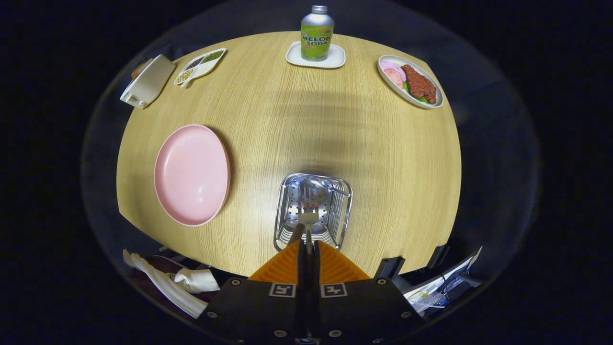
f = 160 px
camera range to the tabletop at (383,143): 25 cm.
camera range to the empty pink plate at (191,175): 23 cm.
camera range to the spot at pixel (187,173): 23 cm.
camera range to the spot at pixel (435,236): 25 cm.
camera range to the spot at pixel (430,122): 26 cm.
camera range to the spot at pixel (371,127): 25 cm.
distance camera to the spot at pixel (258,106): 25 cm.
